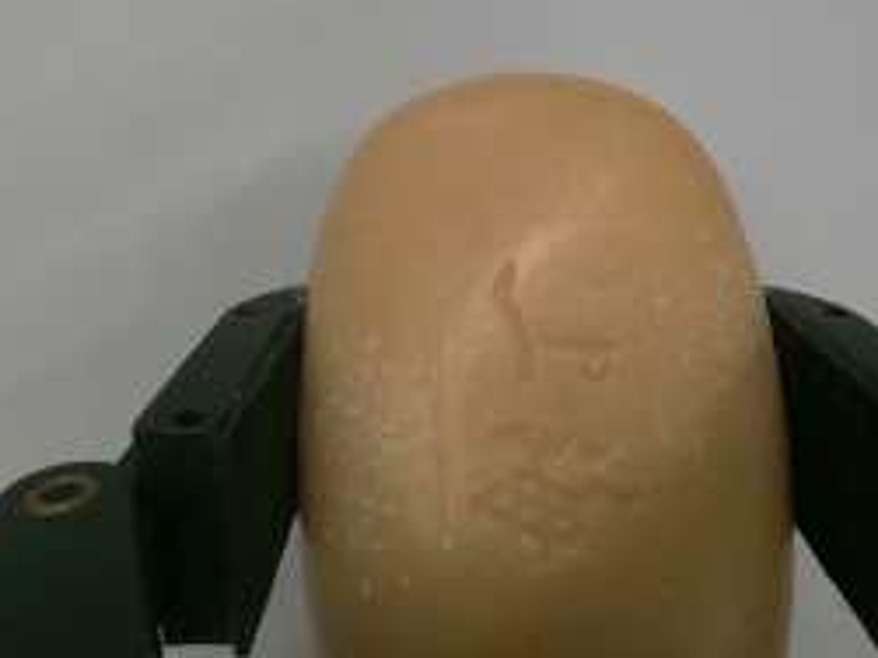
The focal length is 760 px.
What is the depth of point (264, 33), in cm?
16.7
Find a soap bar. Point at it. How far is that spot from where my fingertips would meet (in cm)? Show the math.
Where the fingertips would meet: pixel (516, 348), depth ~ 11.4 cm
Soap bar: pixel (547, 495), depth ~ 7.3 cm
Forward = object depth - fingertip depth = 7.3 - 11.4 = -4.1 cm
Right of the fingertips ~ 0.0 cm
Down from the fingertips ~ 1.1 cm
Distance = sqrt(forward**2 + right**2 + down**2) = sqrt((-4.1)**2 + 0.0**2 + 1.1**2) = 4.2 cm
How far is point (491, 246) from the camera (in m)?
0.082
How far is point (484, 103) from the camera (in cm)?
9.4
